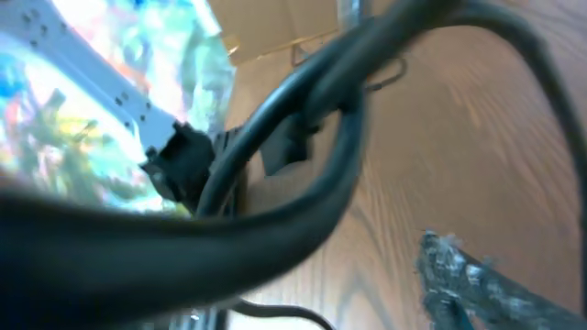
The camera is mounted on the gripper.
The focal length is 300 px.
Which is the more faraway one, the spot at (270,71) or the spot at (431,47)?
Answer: the spot at (270,71)
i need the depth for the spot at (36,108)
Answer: roughly 41 inches
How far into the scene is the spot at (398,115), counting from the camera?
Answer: roughly 21 inches
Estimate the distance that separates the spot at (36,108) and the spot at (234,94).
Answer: roughly 31 inches
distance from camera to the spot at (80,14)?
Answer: roughly 32 inches
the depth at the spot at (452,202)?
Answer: roughly 15 inches
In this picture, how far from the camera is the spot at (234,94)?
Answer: roughly 31 inches
